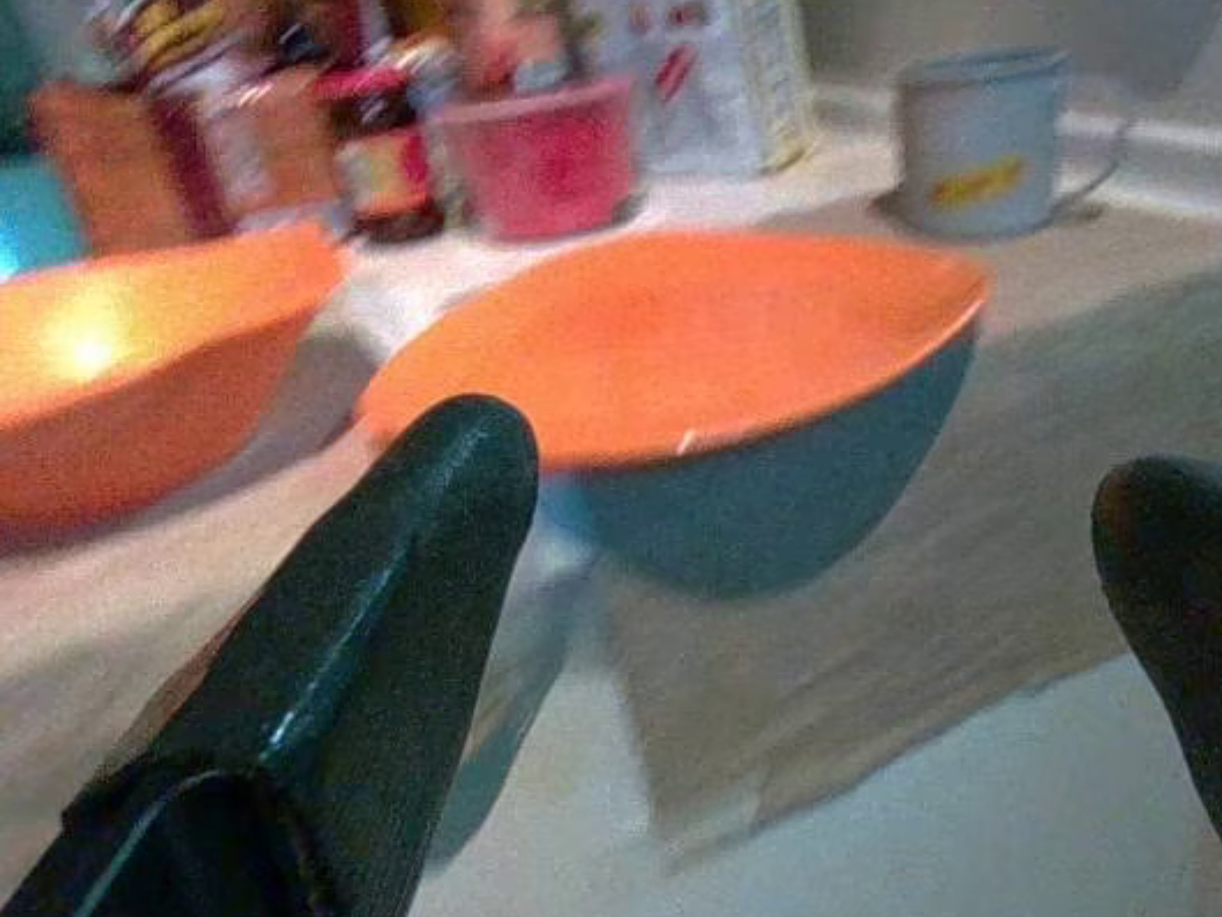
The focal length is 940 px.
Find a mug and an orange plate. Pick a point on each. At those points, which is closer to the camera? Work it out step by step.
Mug: pixel (1008, 112), depth ≈ 42.5 cm
Orange plate: pixel (643, 349), depth ≈ 38.3 cm
Compare the depths: 38.3 < 42.5
Closer to the camera: orange plate
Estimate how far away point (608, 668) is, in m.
0.35
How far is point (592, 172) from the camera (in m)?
0.56
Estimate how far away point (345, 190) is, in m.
0.61
